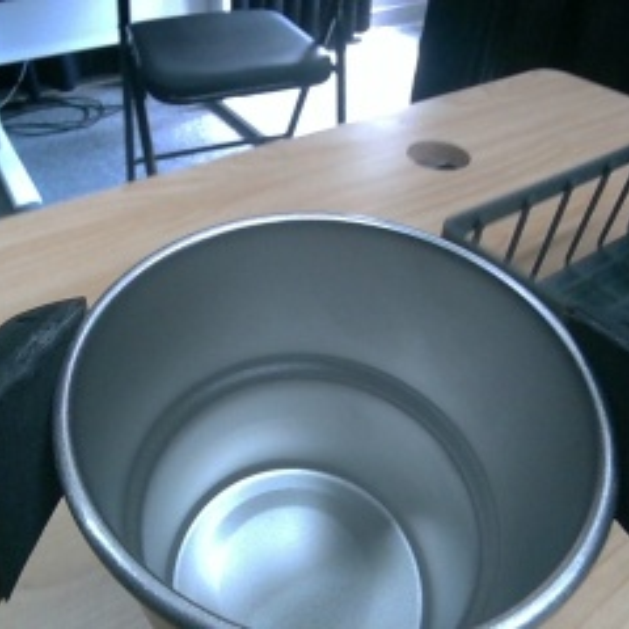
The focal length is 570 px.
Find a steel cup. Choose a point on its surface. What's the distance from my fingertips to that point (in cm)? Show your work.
Where the fingertips would meet: at (316, 352), depth ≈ 11.4 cm
Steel cup: at (328, 433), depth ≈ 12.9 cm
Ahead = object depth − fingertip depth = 12.9 − 11.4 = 1.5 cm
Right of the fingertips ≈ 0.4 cm
Down from the fingertips ≈ 1.9 cm
Distance = √(ahead² + right² + down²) = √(1.5² + 0.4² + 1.9²) = 2.5 cm
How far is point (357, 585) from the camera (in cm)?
11.3
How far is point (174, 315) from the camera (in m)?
0.101
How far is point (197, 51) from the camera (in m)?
1.086
